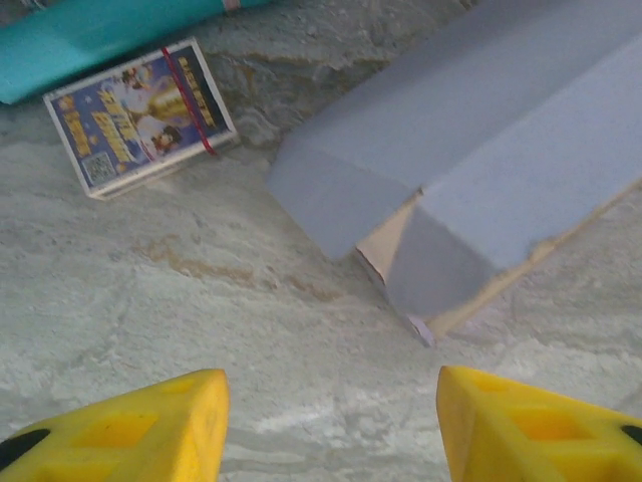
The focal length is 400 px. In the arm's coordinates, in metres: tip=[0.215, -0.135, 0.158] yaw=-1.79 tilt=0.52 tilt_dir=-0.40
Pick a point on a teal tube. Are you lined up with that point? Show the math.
Teal tube: at (65, 39)
Spot straight below the gripper: (307, 315)
Gap right in the image: about -0.126 m
Gap up in the image: about 0.146 m
Image right, in the arm's axes = (cos(yaw), sin(yaw)) = (cos(-1.79), sin(-1.79)) = (-0.217, -0.976)
Image up, in the arm's axes = (-sin(yaw), cos(yaw)) = (0.976, -0.217)
Move = gap right * image right + gap up * image up = -0.126 * (-0.217, -0.976) + 0.146 * (0.976, -0.217) = (0.170, 0.091) m
Goal = tip + move = (0.215, -0.135) + (0.170, 0.091) = (0.385, -0.044) m
Length of the move = sqrt(0.170^2 + 0.091^2) = 0.193 m
Lined up (within 0.02 m)? 0.193 >= 0.02, so no
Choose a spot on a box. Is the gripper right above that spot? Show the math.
Box: at (130, 123)
Spot straight below the gripper: (307, 315)
Gap right in the image: about -0.098 m
Gap up in the image: about 0.107 m
Image right, in the arm's axes = (cos(yaw), sin(yaw)) = (cos(-1.79), sin(-1.79)) = (-0.217, -0.976)
Image up, in the arm's axes = (-sin(yaw), cos(yaw)) = (0.976, -0.217)
Move = gap right * image right + gap up * image up = -0.098 * (-0.217, -0.976) + 0.107 * (0.976, -0.217) = (0.126, 0.072) m
Goal = tip + move = (0.215, -0.135) + (0.126, 0.072) = (0.341, -0.063) m
Length of the move = sqrt(0.126^2 + 0.072^2) = 0.145 m
Lined up (within 0.02 m)? 0.145 >= 0.02, so no
